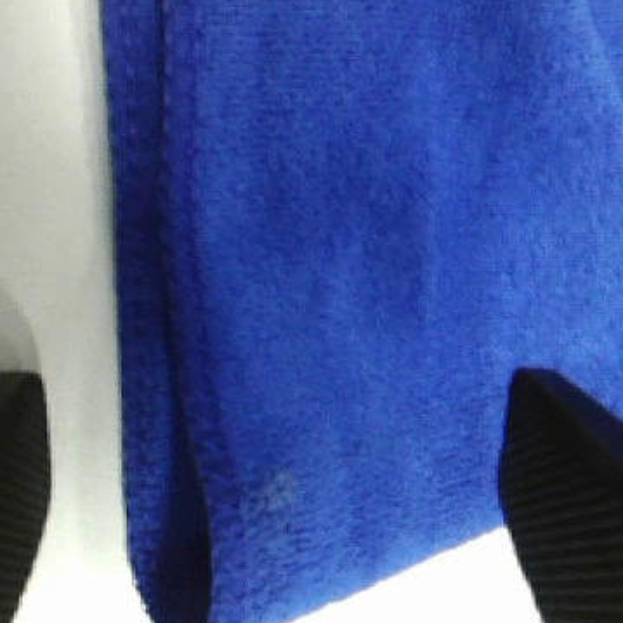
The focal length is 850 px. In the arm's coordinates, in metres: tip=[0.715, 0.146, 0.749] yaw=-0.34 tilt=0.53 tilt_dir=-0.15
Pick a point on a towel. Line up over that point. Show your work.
Towel: at (472, 101)
Going straight down, the gripper lands at: (236, 398)
Error right in the image ≈ 0.052 m
Error up in the image ≈ 0.041 m
Image right, in the arm's axes = (cos(yaw), sin(yaw)) = (cos(-0.34), sin(-0.34)) = (0.943, -0.333)
Image up, in the arm's axes = (-sin(yaw), cos(yaw)) = (0.333, 0.943)
Move = error right × image right + error up × image up = 0.052 × (0.943, -0.333) + 0.041 × (0.333, 0.943) = (0.063, 0.021) m
Goal = tip + move = (0.715, 0.146) + (0.063, 0.021) = (0.778, 0.167) m
Length of the move = √(0.063² + 0.021²) = 0.066 m
Lined up before the move (within 0.02 m)? 0.066 ≥ 0.02, so no
